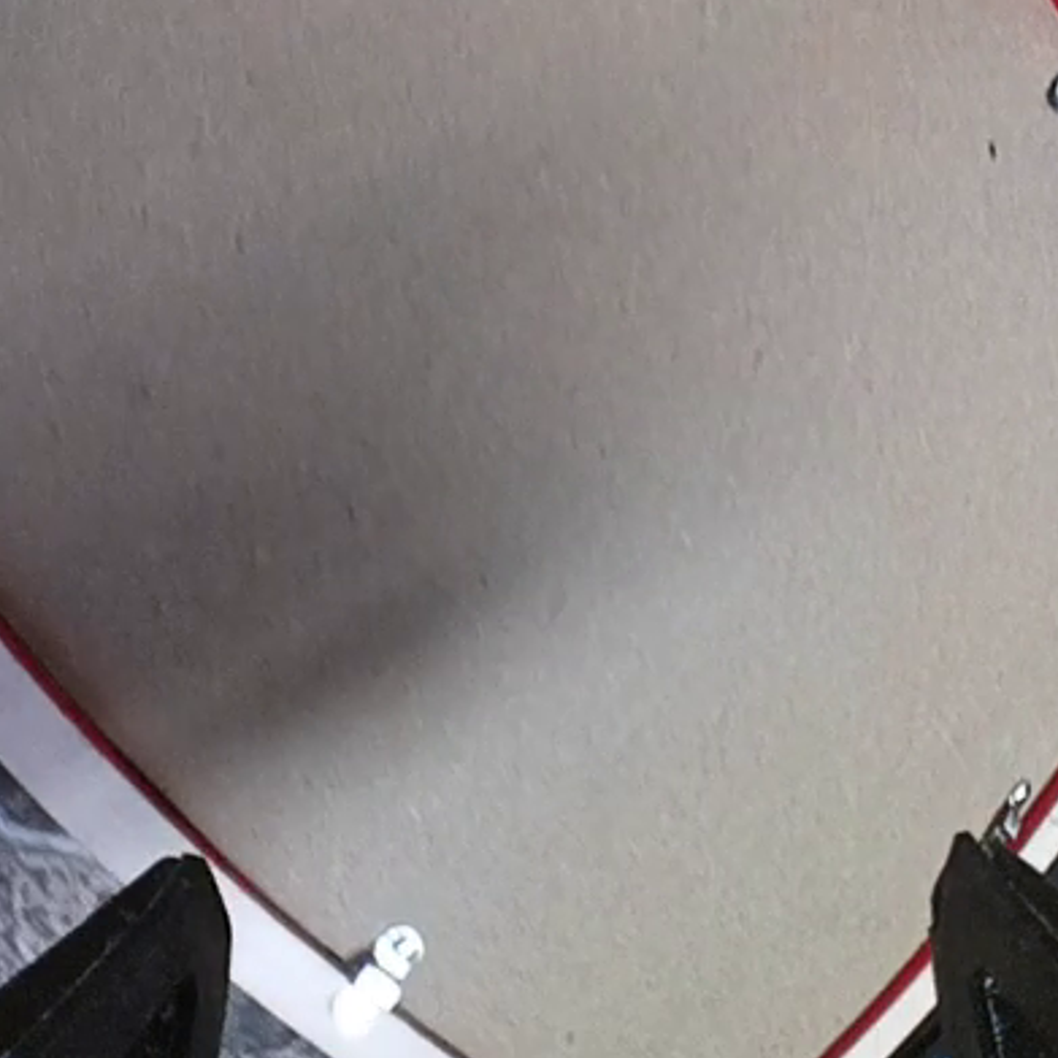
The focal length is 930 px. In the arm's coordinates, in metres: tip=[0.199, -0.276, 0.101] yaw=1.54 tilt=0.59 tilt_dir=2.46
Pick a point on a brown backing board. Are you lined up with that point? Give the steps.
Brown backing board: pixel (472, 269)
Where the gripper would land: (424, 734)
Gap right in the picture: about 0.009 m
Gap up in the picture: about 0.084 m
Picture right, in the arm's axes = (cos(yaw), sin(yaw)) = (cos(1.54), sin(1.54)) = (0.031, 1.000)
Picture up, in the arm's axes = (-sin(yaw), cos(yaw)) = (-1.000, 0.031)
Move = gap right * picture right + gap up * picture up = 0.009 * (0.031, 1.000) + 0.084 * (-1.000, 0.031) = (-0.084, 0.012) m
New position = tip + move = (0.199, -0.276) + (-0.084, 0.012) = (0.115, -0.264) m
Length of the move = sqrt((-0.084)^2 + 0.012^2) = 0.085 m
Lined up (within 0.02 m)? 0.085 >= 0.02, so no
